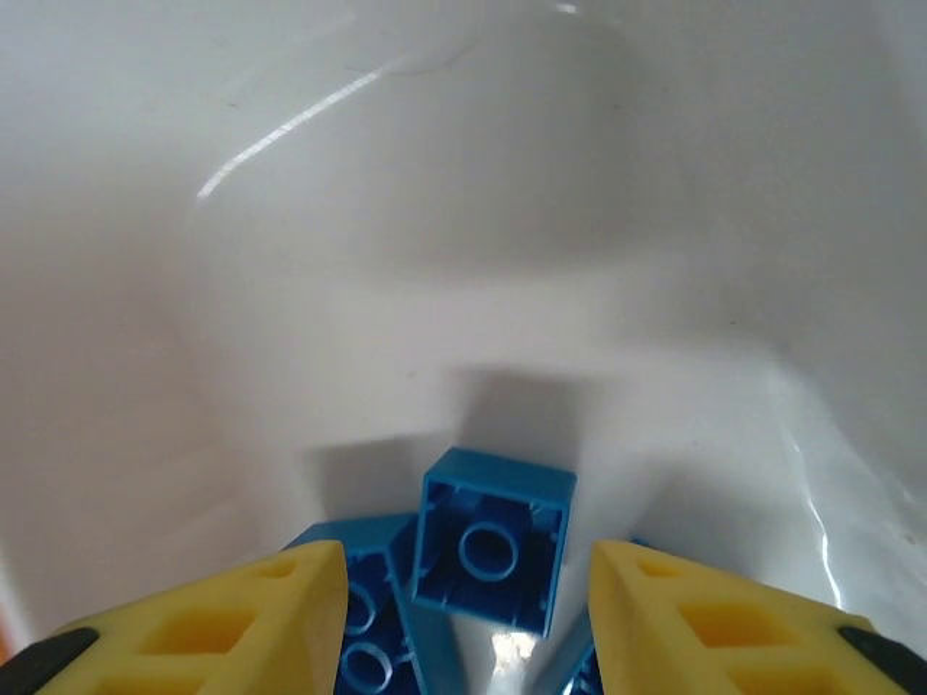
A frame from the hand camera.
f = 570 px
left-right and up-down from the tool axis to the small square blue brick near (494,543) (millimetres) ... 6 right / 21 down
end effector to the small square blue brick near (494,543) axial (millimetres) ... 28
